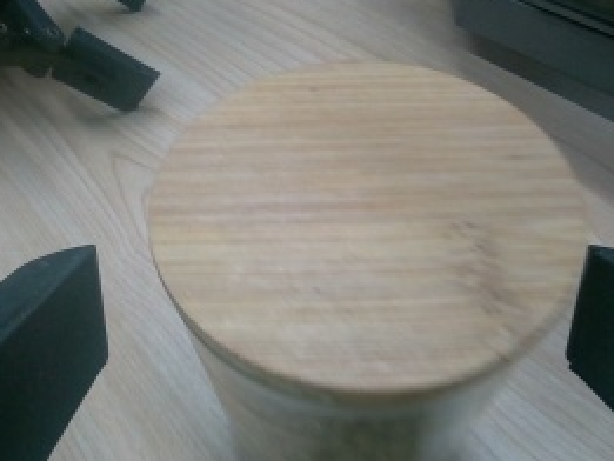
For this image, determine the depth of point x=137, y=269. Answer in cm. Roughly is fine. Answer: 20
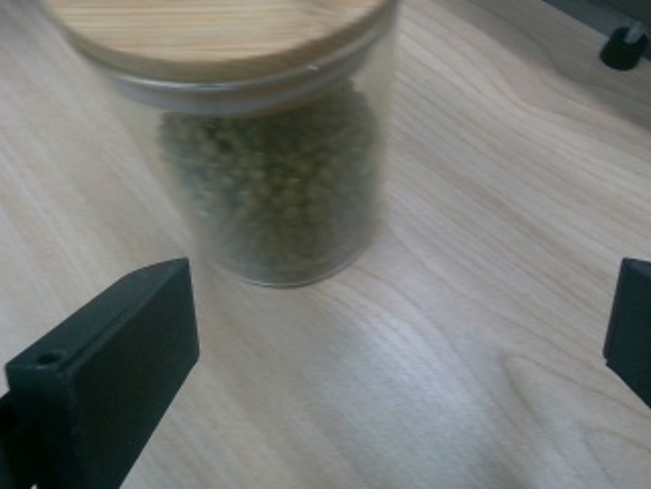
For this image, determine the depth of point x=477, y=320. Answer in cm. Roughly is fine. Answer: 14
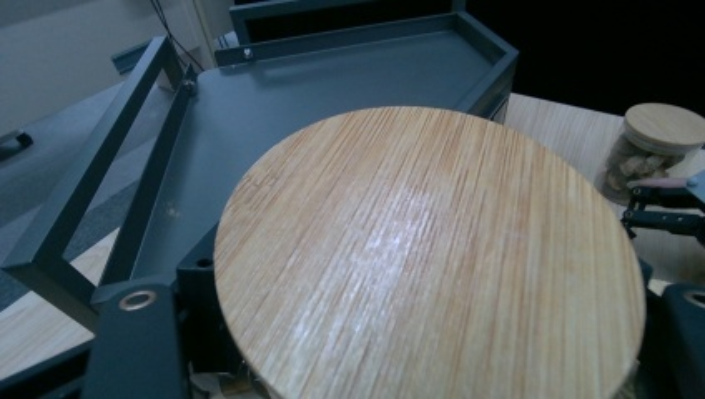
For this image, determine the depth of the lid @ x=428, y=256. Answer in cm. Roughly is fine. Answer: 7
